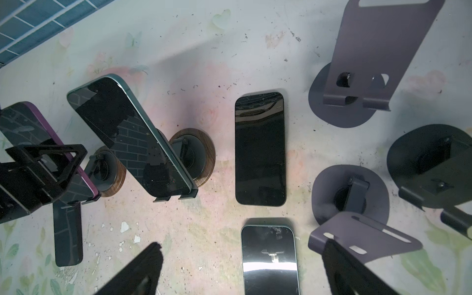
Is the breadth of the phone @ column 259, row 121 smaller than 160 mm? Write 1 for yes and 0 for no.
1
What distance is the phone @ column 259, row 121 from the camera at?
Around 238 mm.
